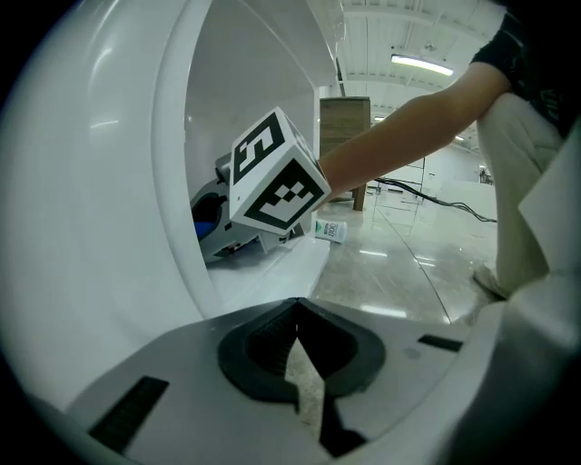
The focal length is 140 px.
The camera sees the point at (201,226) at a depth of 15.7 centimeters.
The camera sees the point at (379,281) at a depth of 25.0 centimeters.
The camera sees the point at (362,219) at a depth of 68.3 centimeters.
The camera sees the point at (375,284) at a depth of 24.4 centimeters.
